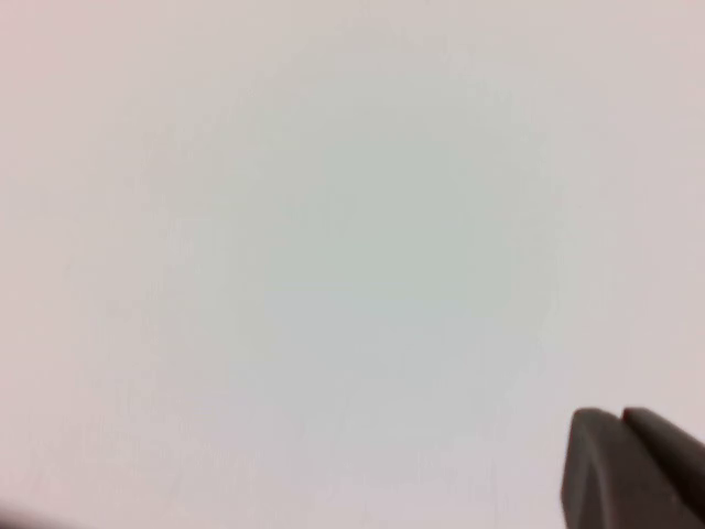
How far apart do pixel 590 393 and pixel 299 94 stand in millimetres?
329

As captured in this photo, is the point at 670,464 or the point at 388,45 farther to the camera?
the point at 388,45

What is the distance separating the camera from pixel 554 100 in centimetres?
49.9

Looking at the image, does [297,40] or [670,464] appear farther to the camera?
[297,40]

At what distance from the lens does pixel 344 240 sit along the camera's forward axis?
1.754 feet

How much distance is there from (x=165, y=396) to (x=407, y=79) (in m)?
0.331

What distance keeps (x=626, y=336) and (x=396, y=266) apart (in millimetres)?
185

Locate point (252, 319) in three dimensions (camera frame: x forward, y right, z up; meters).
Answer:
(0.556, -0.076, -0.039)

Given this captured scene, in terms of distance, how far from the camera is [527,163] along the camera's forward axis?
0.507m

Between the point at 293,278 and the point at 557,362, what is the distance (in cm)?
22.0

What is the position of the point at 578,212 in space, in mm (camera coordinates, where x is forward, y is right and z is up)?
(508, 179, 46)

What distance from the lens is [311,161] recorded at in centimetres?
53.1

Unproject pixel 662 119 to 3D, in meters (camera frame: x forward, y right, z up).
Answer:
(0.492, 0.234, 0.112)

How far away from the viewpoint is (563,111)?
0.499 metres

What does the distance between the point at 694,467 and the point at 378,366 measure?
0.457 metres

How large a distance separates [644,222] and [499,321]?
13.0 cm

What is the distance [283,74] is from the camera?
0.526m

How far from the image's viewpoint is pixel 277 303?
1.807ft

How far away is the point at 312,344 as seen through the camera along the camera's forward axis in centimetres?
55.0

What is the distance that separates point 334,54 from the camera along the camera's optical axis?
1.697ft
